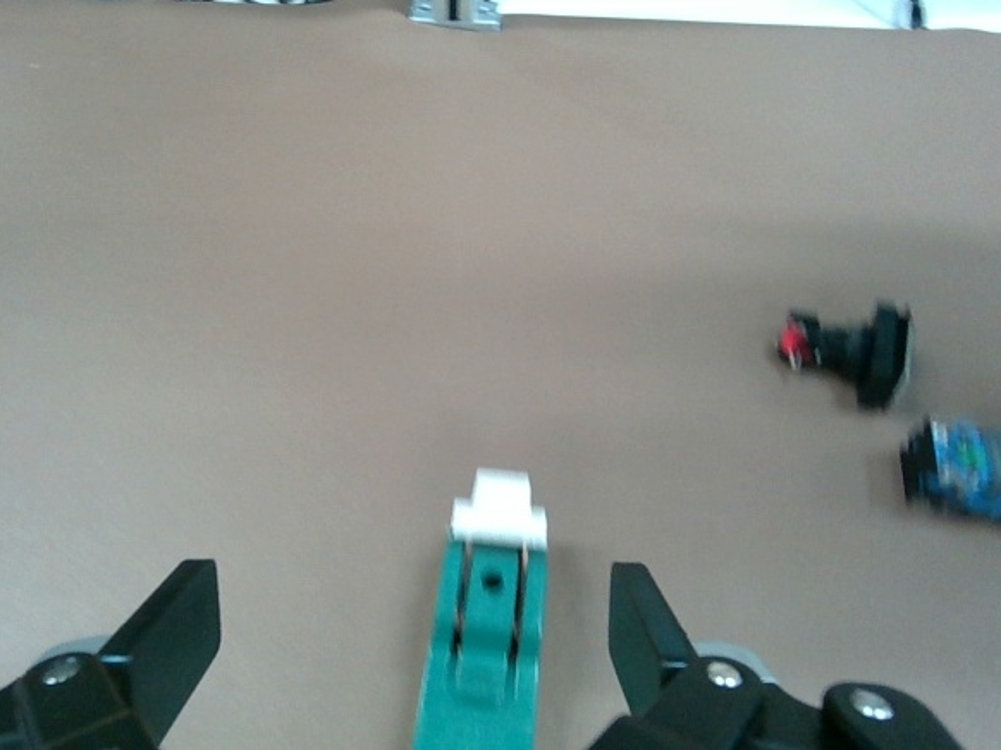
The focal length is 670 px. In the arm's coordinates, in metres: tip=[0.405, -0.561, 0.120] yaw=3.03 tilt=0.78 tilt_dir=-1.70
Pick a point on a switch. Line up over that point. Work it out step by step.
Switch: at (485, 652)
Where the gripper would land: (427, 692)
Offset right in the picture ≈ 0.021 m
Offset up in the picture ≈ 0.012 m
Picture right, in the arm's axes = (cos(yaw), sin(yaw)) = (cos(3.03), sin(3.03)) = (-0.994, 0.111)
Picture up, in the arm's axes = (-sin(yaw), cos(yaw)) = (-0.111, -0.994)
Move = offset right × picture right + offset up × picture up = 0.021 × (-0.994, 0.111) + 0.012 × (-0.111, -0.994) = (-0.022, -0.010) m
New position = tip + move = (0.405, -0.561) + (-0.022, -0.010) = (0.383, -0.571) m
Length of the move = √((-0.022)² + (-0.010)²) = 0.024 m
Lined up to begin with (within 0.02 m)? 0.024 ≥ 0.02, so no
